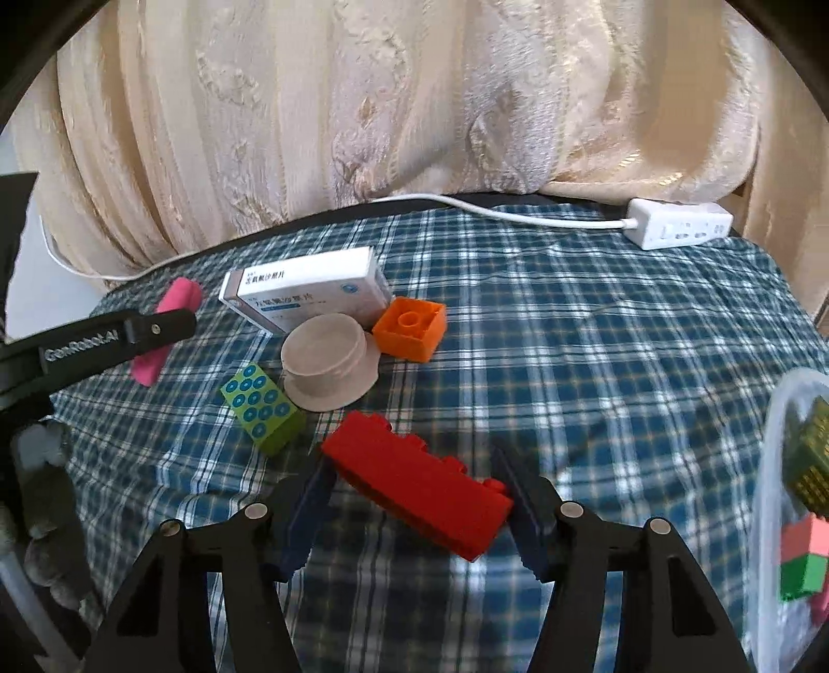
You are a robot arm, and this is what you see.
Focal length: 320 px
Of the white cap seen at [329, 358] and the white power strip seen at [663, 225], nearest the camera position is the white cap.
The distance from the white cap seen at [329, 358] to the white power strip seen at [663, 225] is 32 cm.
